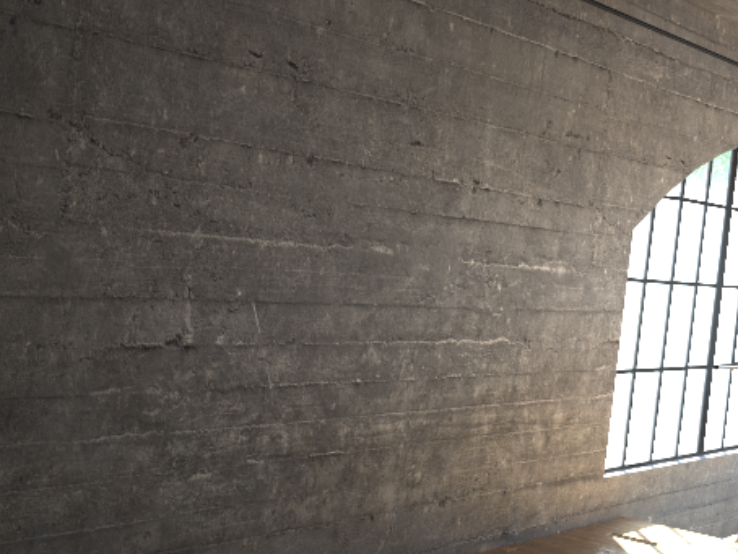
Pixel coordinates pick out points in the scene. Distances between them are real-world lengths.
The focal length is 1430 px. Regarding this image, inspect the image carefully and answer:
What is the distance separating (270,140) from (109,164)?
0.66m

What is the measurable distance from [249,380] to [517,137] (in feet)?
5.62

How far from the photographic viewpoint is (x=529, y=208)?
5824 millimetres

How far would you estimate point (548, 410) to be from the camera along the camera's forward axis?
6152mm

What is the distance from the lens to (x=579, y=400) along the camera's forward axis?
20.9 feet

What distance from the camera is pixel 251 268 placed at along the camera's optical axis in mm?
4517

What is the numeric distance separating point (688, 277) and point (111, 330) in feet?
93.9

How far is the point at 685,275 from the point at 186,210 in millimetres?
28464

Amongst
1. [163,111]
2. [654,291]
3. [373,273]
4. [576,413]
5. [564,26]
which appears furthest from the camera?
[654,291]

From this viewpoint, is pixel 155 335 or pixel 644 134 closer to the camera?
pixel 155 335

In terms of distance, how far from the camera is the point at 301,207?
467 centimetres

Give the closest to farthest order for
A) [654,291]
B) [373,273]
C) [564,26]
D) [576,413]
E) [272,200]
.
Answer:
[272,200] → [373,273] → [564,26] → [576,413] → [654,291]

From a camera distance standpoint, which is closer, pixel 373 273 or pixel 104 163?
pixel 104 163

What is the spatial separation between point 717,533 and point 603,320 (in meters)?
2.07

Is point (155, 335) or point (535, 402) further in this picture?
point (535, 402)

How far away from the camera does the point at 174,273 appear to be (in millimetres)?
4257

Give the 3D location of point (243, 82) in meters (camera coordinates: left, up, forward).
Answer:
(0.38, 0.59, 4.38)

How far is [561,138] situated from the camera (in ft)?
19.6

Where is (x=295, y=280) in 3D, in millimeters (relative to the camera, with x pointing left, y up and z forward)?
(235, -9, 4693)

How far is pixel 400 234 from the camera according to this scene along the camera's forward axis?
16.8 feet

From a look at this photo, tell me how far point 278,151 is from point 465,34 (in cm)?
111

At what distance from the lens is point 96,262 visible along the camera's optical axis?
402 cm

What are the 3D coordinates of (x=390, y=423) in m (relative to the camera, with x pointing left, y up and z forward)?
(-0.08, -0.53, 5.22)
